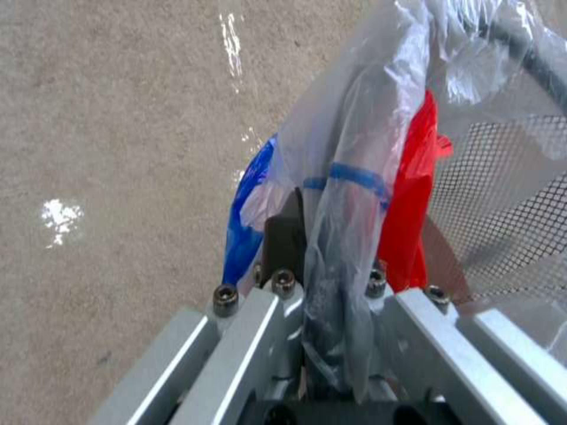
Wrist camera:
Compute the depth of pixel (487, 106) in camera coordinates. Tell me briefly.
The depth of pixel (487, 106) is 12.9 cm.
From this vantage point, how far off is pixel (102, 185)? Answer in a sentence.
The distance from the camera to pixel (102, 185) comes out to 35.6 cm.
I'd like to know how much farther pixel (95, 46) is than pixel (496, 39) from where the camera is. Answer in a sentence.
The depth of pixel (95, 46) exceeds that of pixel (496, 39) by 26.9 cm.
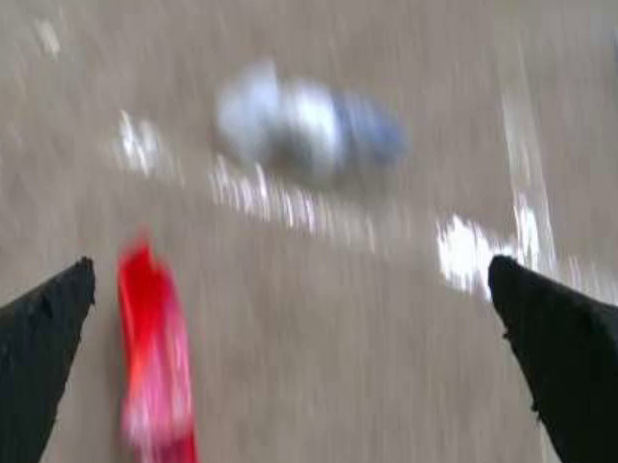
Compute the depth of pixel (412, 112) in camera coordinates. Tell me briefly.
The depth of pixel (412, 112) is 59.6 cm.
From this vantage point, how far off is pixel (284, 435)? Answer in a sentence.
The distance from the camera to pixel (284, 435) comes out to 37.7 cm.
I'd like to know how much farther pixel (243, 195) is than pixel (396, 451) from where the camera is. Answer in a sentence.
The depth of pixel (243, 195) exceeds that of pixel (396, 451) by 8.0 cm.
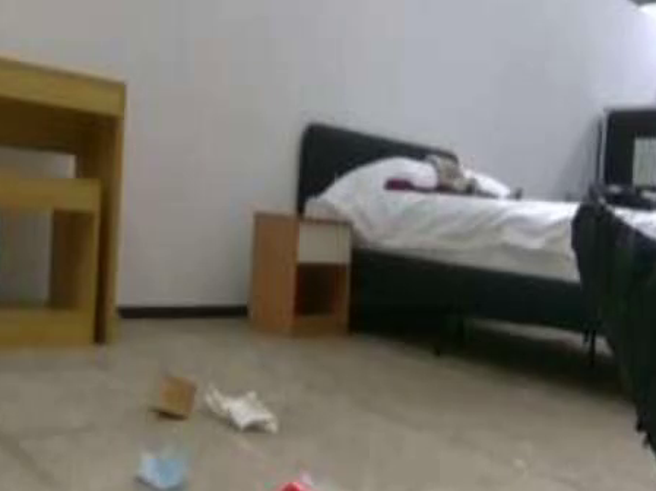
Compute the depth of pixel (180, 485) in camera coordinates. Tell me briefly.
The depth of pixel (180, 485) is 147.3 cm.
From this vantage point, how far off is pixel (490, 187)? Answer in a sentence.
The distance from the camera to pixel (490, 187) comes out to 418.8 cm.
I'd like to know how much farther pixel (219, 75) is than pixel (91, 250) from where the camera is. Answer in a sentence.
The depth of pixel (219, 75) exceeds that of pixel (91, 250) by 85.5 cm.
